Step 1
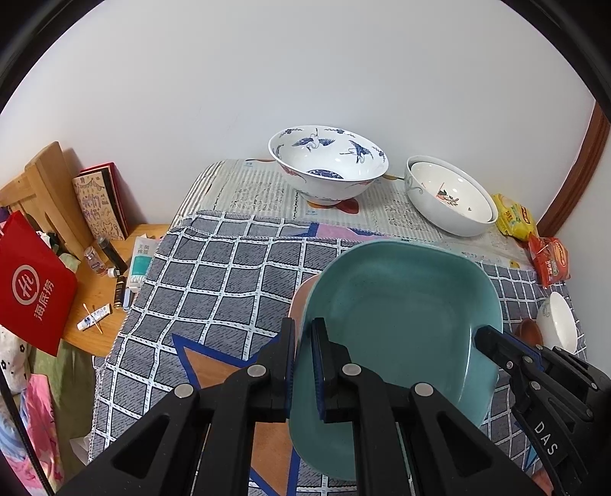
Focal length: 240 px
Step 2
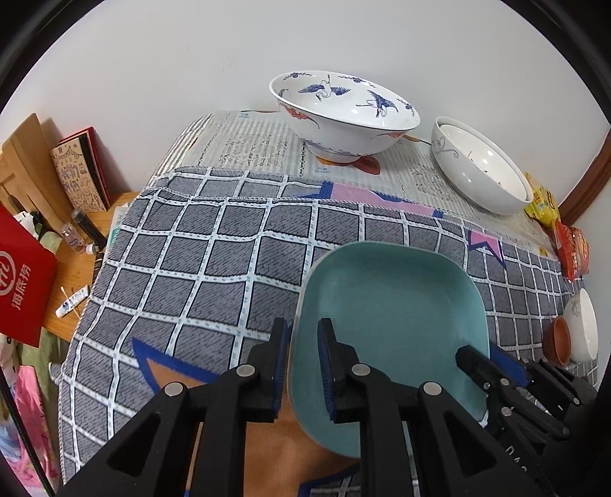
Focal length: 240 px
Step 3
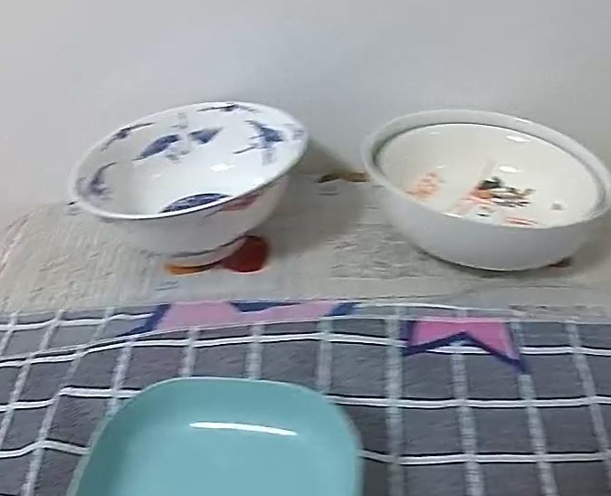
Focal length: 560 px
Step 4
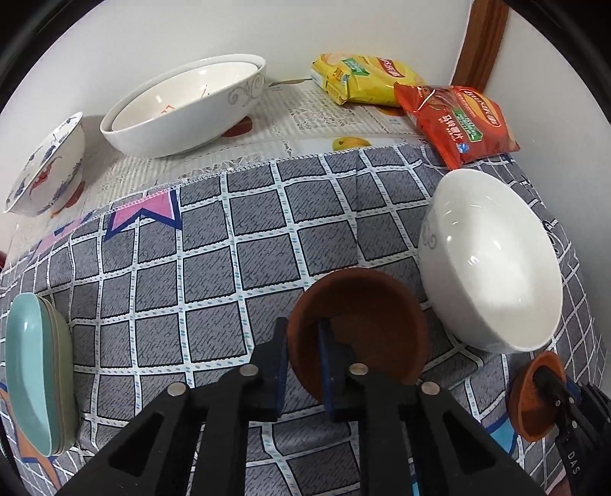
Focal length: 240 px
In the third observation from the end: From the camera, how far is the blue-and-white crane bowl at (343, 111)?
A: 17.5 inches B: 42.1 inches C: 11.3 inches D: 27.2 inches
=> C
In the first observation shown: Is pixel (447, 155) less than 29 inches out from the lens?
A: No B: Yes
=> B
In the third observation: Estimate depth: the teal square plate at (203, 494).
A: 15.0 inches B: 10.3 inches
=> B
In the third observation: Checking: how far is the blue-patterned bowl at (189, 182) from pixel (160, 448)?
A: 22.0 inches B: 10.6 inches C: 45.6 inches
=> B
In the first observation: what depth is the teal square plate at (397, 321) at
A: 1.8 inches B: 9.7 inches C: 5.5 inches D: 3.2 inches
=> C
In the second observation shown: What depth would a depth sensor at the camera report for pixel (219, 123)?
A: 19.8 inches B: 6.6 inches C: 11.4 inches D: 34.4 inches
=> C
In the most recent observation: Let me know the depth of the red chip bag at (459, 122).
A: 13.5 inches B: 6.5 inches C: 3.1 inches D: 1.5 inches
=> B
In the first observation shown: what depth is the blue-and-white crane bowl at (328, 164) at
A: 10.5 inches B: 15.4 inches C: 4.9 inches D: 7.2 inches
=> B
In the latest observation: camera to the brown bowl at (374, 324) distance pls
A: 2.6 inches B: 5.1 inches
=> B
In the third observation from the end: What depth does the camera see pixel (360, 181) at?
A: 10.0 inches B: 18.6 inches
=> A
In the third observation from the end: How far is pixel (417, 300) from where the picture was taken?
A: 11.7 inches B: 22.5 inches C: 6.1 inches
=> C
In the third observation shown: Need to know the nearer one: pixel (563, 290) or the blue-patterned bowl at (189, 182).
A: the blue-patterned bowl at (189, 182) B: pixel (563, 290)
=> B
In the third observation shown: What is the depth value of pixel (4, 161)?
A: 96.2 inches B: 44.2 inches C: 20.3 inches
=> C
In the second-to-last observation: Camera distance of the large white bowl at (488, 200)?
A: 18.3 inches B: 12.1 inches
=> A
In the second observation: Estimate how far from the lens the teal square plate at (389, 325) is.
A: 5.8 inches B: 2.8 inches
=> A
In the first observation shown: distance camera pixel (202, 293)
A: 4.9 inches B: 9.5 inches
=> B
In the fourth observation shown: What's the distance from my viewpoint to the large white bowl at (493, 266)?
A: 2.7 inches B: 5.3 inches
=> B
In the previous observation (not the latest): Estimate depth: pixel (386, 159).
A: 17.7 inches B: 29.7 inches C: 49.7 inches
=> A
